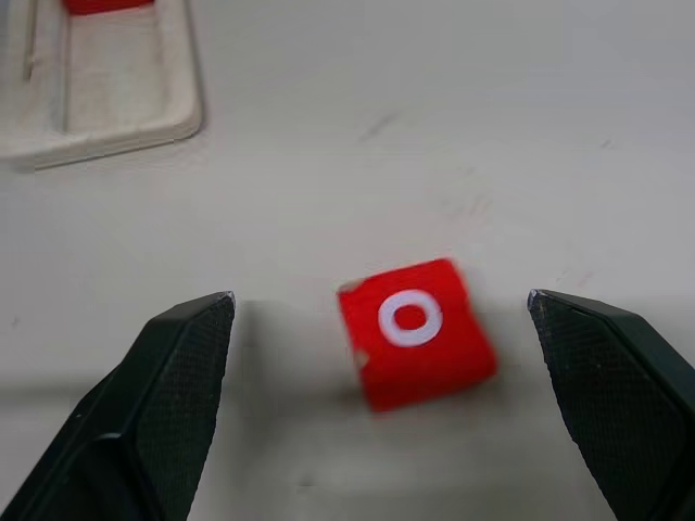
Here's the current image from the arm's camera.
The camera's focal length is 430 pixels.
Question: Straight-line distance, the surface at column 550, row 299 to the surface at column 530, row 359?
Options: 39 mm | 22 mm
Answer: 22 mm

Question: Estimate the depth separation of the surface at column 115, row 165 relative to the surface at column 550, row 299.
Options: 63 mm | 40 mm | 17 mm | 26 mm
Answer: 40 mm

Question: How far does the surface at column 530, row 359 lie from the point of view of this shot?
Options: 160 mm | 106 mm | 46 mm | 70 mm
Answer: 106 mm

Question: Please report the distance between the lens and the surface at column 571, row 344.
Options: 145 mm | 251 mm | 83 mm
Answer: 83 mm

